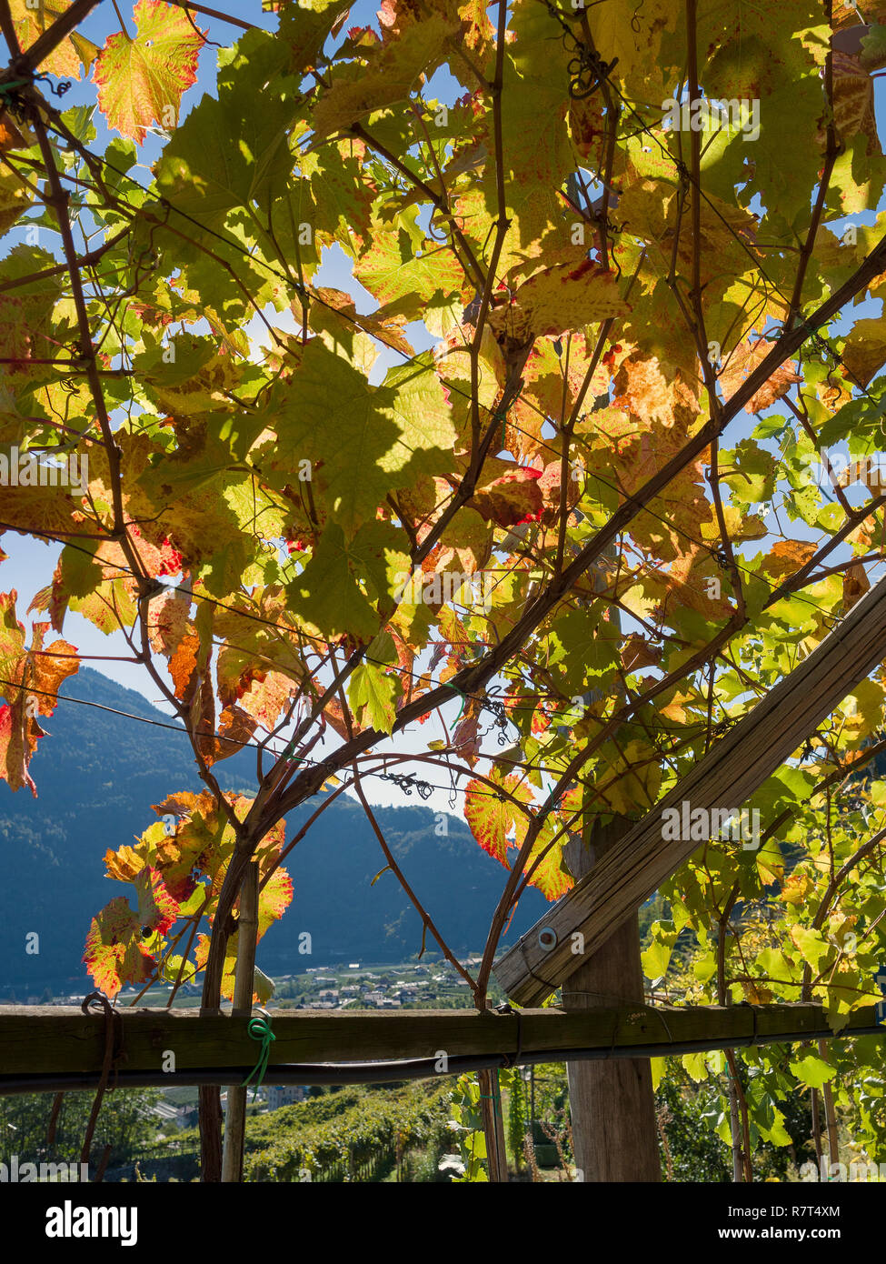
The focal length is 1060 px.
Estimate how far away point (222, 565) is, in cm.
96.9
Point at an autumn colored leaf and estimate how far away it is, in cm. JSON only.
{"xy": [495, 816], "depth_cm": 145.8}
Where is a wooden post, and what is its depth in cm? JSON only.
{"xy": [623, 1078], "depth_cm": 135.6}
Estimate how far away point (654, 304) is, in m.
1.01
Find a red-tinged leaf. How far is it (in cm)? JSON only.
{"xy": [559, 301], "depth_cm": 83.3}
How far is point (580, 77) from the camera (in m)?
0.81
